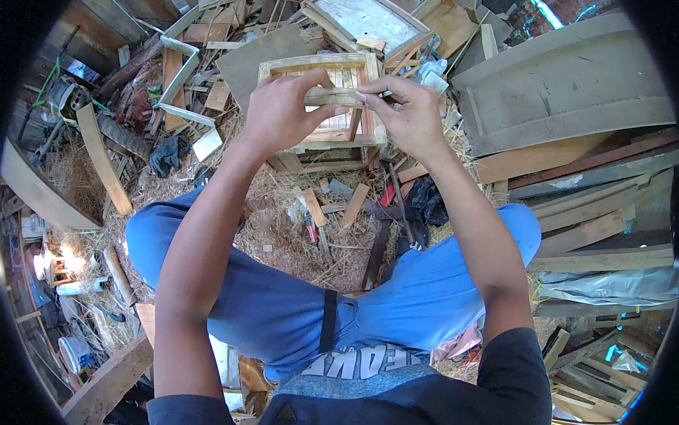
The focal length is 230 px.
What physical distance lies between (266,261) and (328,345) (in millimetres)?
459

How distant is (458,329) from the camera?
352mm

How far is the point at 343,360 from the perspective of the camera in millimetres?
267

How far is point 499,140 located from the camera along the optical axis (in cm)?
61.1

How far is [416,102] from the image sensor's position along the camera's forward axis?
218mm

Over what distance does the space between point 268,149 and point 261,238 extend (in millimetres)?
566

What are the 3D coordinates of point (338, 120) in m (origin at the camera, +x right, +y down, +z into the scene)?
(-0.004, -0.214, 0.494)

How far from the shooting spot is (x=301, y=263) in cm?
74.2

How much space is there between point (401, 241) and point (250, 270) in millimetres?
500

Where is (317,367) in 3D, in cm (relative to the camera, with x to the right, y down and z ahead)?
(-2.9, 20.3, 24.4)

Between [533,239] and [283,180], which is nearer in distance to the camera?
[533,239]

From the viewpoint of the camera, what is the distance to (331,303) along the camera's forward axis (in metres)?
0.425

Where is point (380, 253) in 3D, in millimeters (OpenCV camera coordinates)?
(133, 135, 728)

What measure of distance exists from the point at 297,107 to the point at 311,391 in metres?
0.343

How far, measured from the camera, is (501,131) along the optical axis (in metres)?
0.593

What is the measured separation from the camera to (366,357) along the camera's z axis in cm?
28.1

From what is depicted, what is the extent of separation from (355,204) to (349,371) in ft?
1.672

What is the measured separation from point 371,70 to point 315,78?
29.3cm

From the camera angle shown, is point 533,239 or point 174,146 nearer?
point 533,239

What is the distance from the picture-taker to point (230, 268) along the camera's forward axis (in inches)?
13.64
